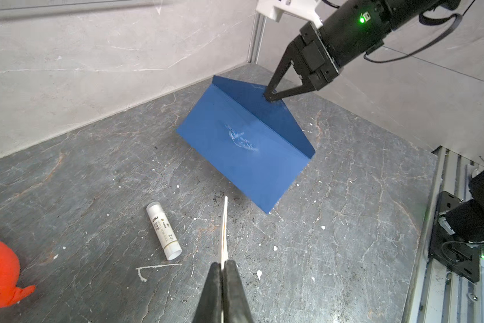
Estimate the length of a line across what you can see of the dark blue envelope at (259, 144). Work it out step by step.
Actual span ≈ 21.6 cm
Opposite edges: (203, 94), (296, 176)
Span in pixels = √((296 - 203)² + (176 - 94)²) = 124 px
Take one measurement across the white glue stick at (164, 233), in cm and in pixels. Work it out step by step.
Actual span ≈ 9.9 cm
Opposite edges: (151, 203), (175, 257)
Span in pixels = √((175 - 151)² + (257 - 203)²) = 59 px
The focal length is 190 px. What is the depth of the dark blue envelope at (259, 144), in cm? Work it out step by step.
Distance from the camera = focal length × actual span / span in pixels = 190 × 21.6 / 124 = 33.1 cm
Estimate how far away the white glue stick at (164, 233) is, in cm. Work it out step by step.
Distance from the camera = focal length × actual span / span in pixels = 190 × 9.9 / 59 = 31.9 cm
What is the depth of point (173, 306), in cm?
27.7
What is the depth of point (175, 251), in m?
0.303
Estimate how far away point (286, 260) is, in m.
0.334
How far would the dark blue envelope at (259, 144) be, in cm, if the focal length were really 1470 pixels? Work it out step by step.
Distance from the camera = focal length × actual span / span in pixels = 1470 × 21.6 / 124 = 256.1 cm
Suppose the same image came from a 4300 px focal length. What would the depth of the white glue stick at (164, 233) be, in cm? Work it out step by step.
Distance from the camera = focal length × actual span / span in pixels = 4300 × 9.9 / 59 = 721.5 cm
